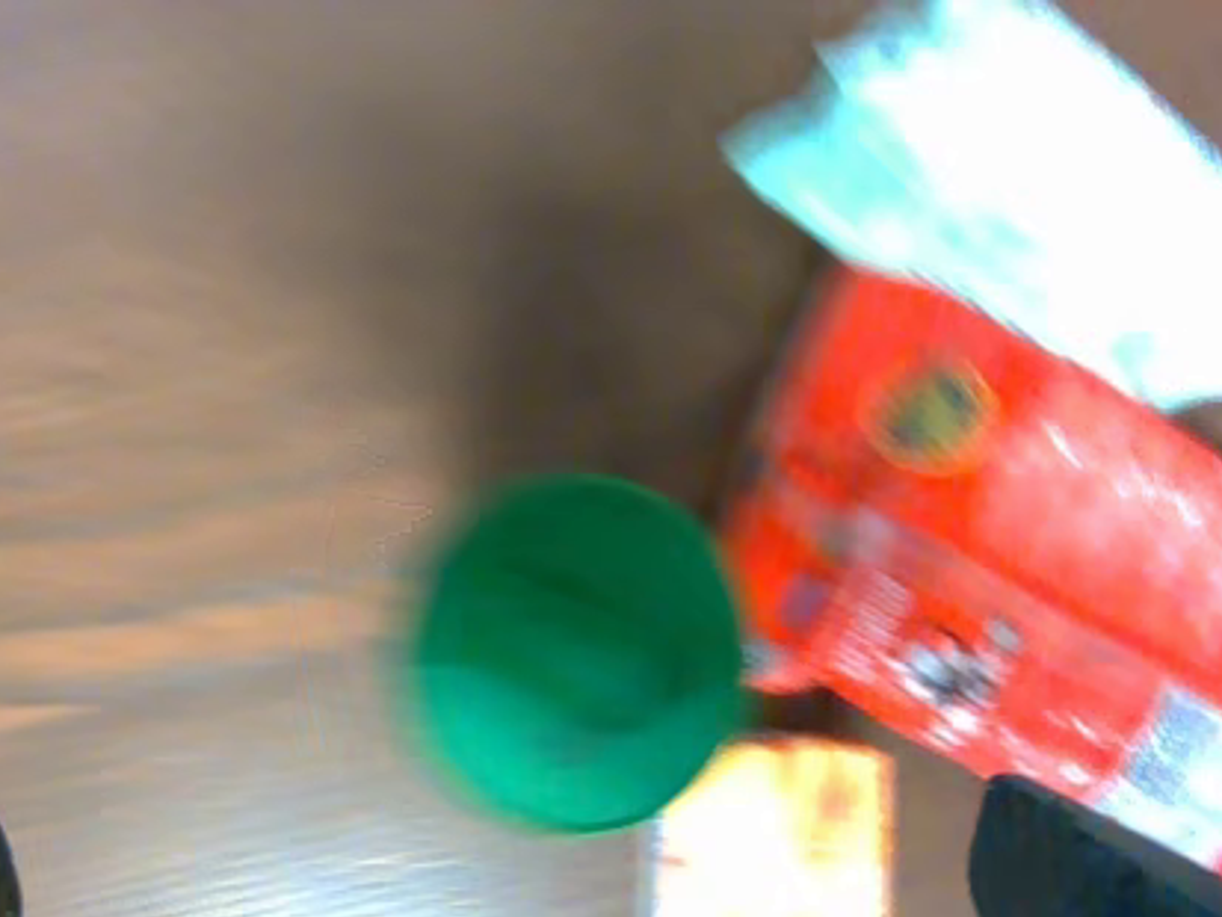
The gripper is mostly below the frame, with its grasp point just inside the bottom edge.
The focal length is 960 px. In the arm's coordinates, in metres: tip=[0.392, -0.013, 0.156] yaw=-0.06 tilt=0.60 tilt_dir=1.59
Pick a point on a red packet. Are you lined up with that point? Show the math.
Red packet: pixel (1114, 622)
Spot straight below the gripper: (495, 795)
Gap right in the image: about 0.139 m
Gap up in the image: about 0.034 m
Image right, in the arm's axes = (cos(yaw), sin(yaw)) = (cos(-0.06), sin(-0.06)) = (0.998, -0.060)
Image up, in the arm's axes = (-sin(yaw), cos(yaw)) = (0.060, 0.998)
Move = gap right * image right + gap up * image up = 0.139 * (0.998, -0.060) + 0.034 * (0.060, 0.998) = (0.141, 0.026) m
New position = tip + move = (0.392, -0.013) + (0.141, 0.026) = (0.533, 0.013) m
Distance to move = sqrt(0.141^2 + 0.026^2) = 0.143 m
Lined up (within 0.02 m)? 0.143 >= 0.02, so no
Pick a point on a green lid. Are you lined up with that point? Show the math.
Green lid: pixel (581, 705)
Spot straight below the gripper: (495, 795)
Gap right in the image: about 0.015 m
Gap up in the image: about 0.016 m
Image right, in the arm's axes = (cos(yaw), sin(yaw)) = (cos(-0.06), sin(-0.06)) = (0.998, -0.060)
Image up, in the arm's axes = (-sin(yaw), cos(yaw)) = (0.060, 0.998)
Move = gap right * image right + gap up * image up = 0.015 * (0.998, -0.060) + 0.016 * (0.060, 0.998) = (0.016, 0.015) m
New position = tip + move = (0.392, -0.013) + (0.016, 0.015) = (0.408, 0.002) m
Distance to move = sqrt(0.016^2 + 0.015^2) = 0.022 m
Lined up (within 0.02 m)? 0.022 >= 0.02, so no
